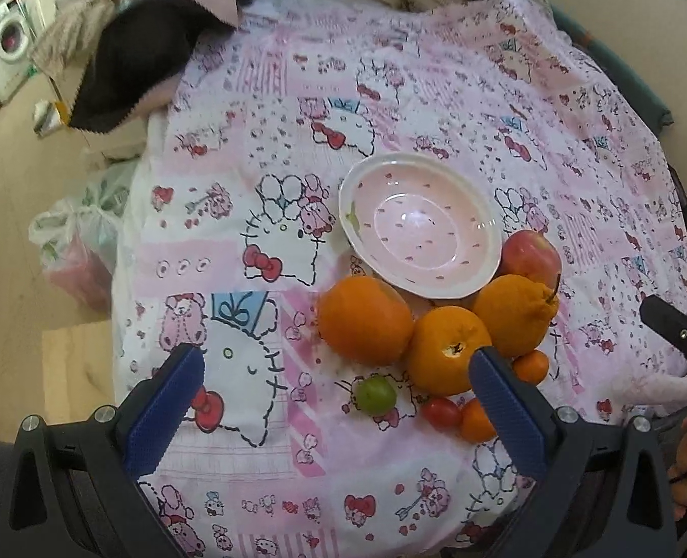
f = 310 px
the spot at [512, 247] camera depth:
32 cm.
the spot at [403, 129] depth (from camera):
43 cm.
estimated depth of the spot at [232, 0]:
38 cm.
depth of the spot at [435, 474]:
24 cm.
